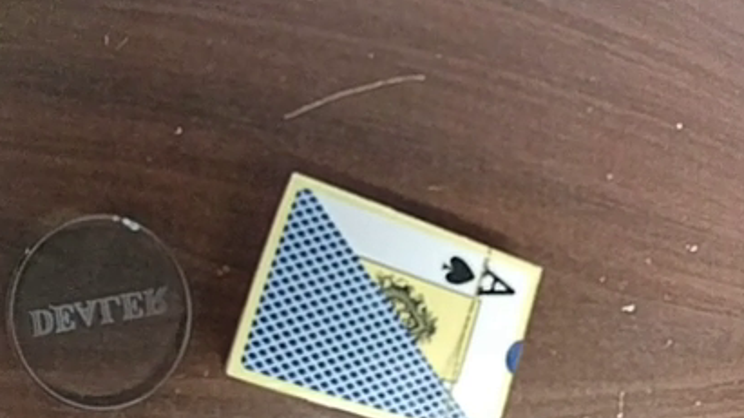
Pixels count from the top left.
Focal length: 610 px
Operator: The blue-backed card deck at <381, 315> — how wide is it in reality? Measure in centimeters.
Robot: roughly 9.0 cm
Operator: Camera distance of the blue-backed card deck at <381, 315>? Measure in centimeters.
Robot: 18.8 cm, roughly.
